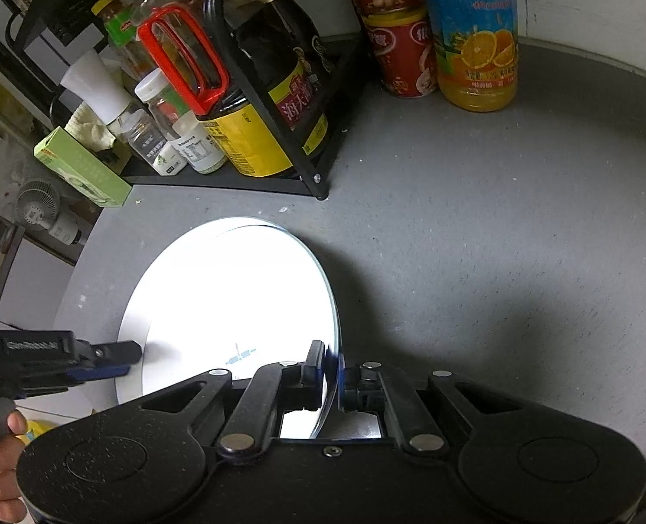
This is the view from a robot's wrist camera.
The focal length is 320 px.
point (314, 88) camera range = 0.244 meters
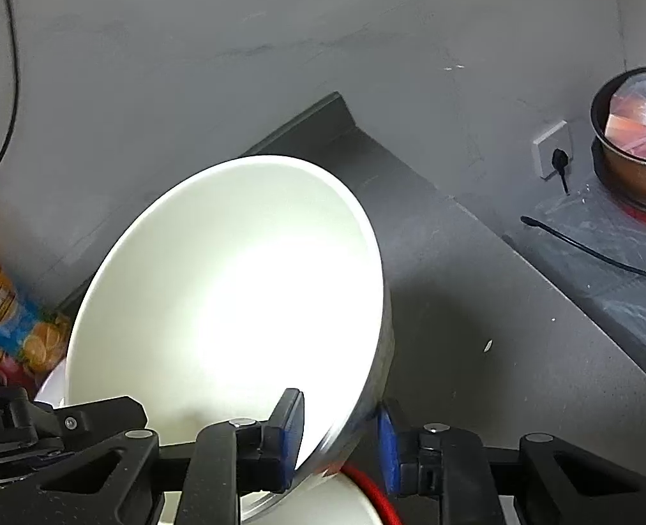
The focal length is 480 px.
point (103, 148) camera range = 0.472 meters
